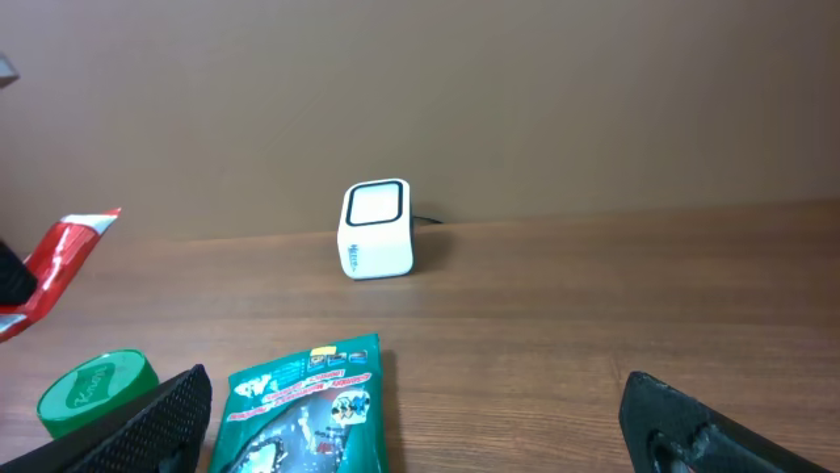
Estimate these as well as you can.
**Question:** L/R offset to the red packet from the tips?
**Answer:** Left: 188 mm

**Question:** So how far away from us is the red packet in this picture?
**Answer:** 219 mm

